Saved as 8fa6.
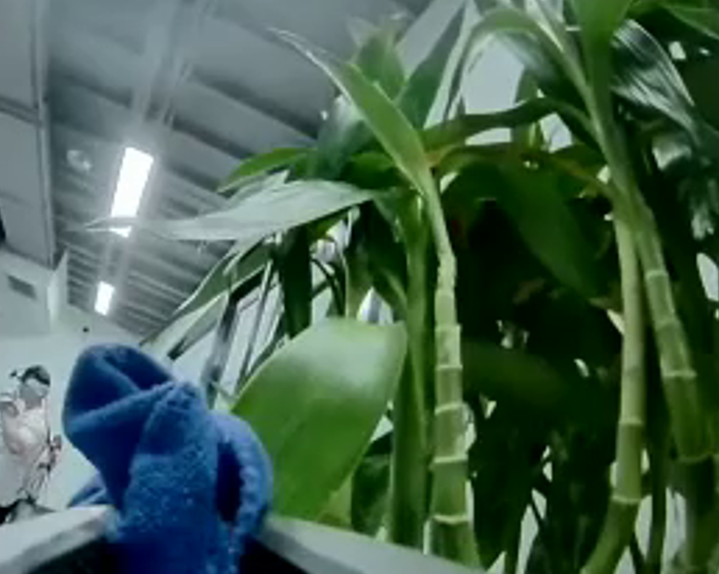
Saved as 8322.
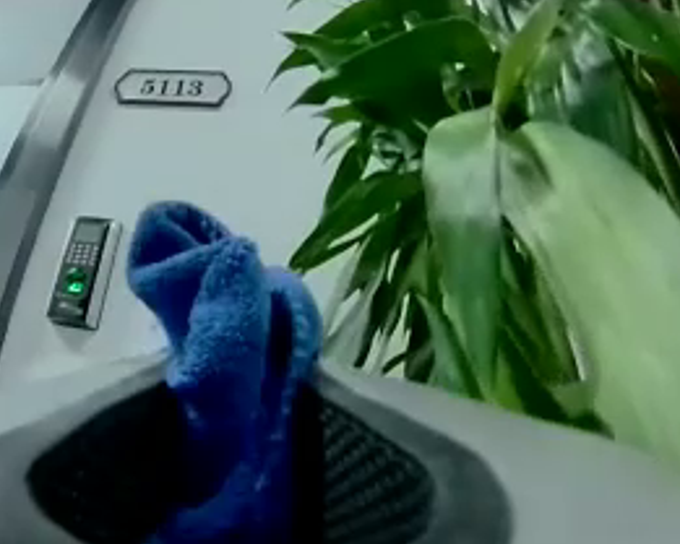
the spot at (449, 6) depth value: 336mm
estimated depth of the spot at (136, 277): 99mm
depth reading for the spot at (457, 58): 276mm
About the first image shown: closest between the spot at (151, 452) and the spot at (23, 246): the spot at (151, 452)
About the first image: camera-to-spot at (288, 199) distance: 252mm
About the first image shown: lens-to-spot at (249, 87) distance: 2301mm
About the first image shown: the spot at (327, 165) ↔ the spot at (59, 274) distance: 5048mm
